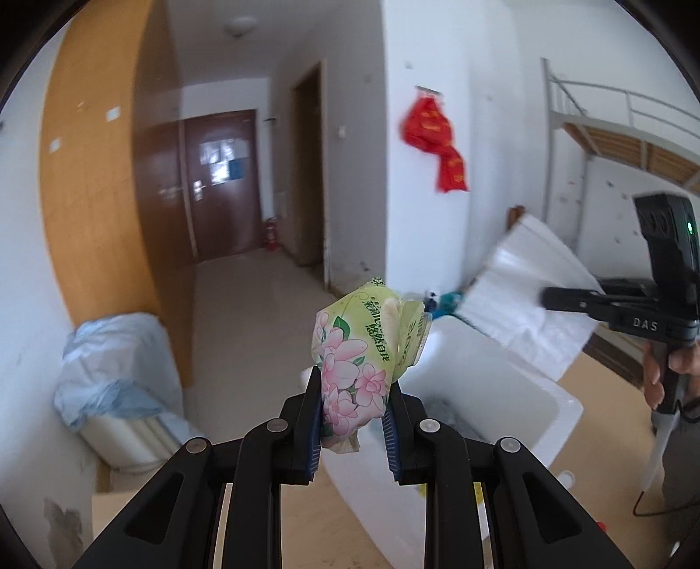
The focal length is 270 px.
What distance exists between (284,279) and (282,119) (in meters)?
1.836

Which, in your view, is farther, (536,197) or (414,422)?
(536,197)

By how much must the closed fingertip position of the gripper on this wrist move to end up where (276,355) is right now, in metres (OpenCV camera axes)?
(-0.478, 0.289, 1.520)

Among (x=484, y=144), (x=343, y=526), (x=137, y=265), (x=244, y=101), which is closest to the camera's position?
(x=343, y=526)

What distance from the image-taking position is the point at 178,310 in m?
1.530

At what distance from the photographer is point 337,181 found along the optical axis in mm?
1810

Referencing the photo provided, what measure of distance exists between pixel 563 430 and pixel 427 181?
158.3 cm

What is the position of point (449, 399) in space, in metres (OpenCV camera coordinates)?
(0.115, 0.111, 0.289)

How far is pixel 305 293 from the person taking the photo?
2420 mm

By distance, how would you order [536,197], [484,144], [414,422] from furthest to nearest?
[536,197] → [484,144] → [414,422]

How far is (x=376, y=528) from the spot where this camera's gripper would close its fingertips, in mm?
164

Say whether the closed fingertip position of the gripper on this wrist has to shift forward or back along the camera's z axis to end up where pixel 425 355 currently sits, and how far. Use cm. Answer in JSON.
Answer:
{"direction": "forward", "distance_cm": 12.9}

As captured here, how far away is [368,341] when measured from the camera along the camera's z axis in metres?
0.098

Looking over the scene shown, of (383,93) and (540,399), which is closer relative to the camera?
(540,399)

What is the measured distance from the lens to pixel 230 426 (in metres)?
1.155

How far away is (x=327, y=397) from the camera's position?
92 millimetres

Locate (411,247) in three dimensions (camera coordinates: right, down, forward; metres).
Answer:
(0.369, -0.351, 1.605)

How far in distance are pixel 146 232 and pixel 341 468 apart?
4.563 ft

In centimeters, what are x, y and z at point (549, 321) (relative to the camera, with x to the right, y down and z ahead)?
(16.8, 1.4, 18.3)

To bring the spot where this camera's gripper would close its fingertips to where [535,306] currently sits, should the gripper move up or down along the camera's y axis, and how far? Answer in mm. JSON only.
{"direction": "up", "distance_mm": 34}

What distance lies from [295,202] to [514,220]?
84.87 inches

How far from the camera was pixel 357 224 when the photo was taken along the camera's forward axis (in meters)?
1.730

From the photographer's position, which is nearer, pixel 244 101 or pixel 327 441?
pixel 327 441

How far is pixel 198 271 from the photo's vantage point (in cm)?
303.3

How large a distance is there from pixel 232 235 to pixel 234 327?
6.561 ft

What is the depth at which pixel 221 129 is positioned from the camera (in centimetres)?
266.4

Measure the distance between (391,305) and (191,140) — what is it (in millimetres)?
3818
